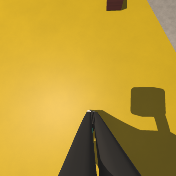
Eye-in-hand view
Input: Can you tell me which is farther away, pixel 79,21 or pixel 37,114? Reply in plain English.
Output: Pixel 79,21 is further.
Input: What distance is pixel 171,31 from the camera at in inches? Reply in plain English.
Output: Roughly 40 inches.
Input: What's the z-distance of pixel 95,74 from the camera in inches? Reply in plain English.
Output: Approximately 7 inches.
